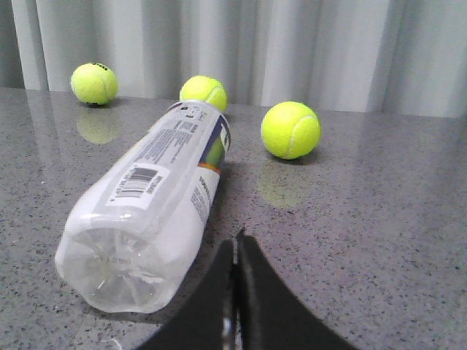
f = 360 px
How far does the tennis can sit from the gripper fingertips? Round it. approximately 8 cm
